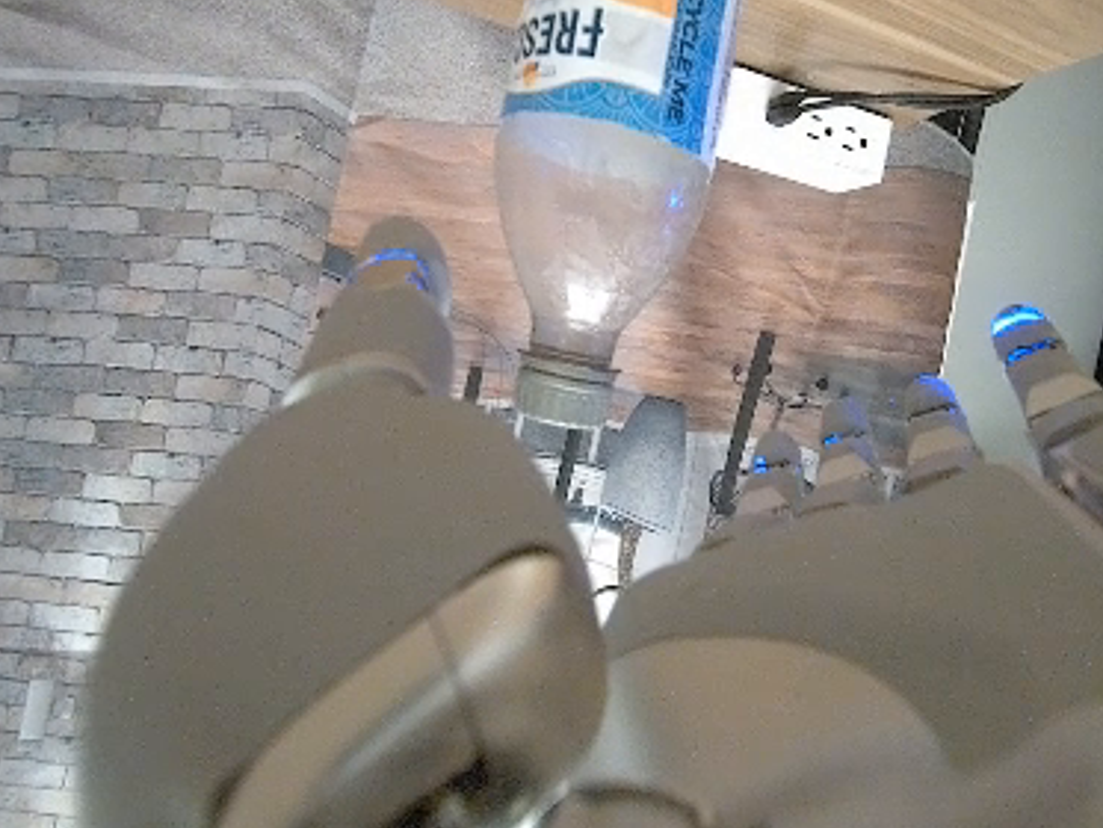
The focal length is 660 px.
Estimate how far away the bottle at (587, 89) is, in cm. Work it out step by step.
True span ≈ 5.9 cm
Opposite edges: (512, 76), (718, 112)
Span in pixels = √((718 − 512)² + (112 − 76)²) = 209 px
Distance from the camera = focal length × true span ÷ span in pixels = 660 × 5.9 ÷ 209 = 18.6 cm
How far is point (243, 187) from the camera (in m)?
0.493
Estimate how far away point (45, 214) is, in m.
0.454
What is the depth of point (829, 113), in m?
0.481
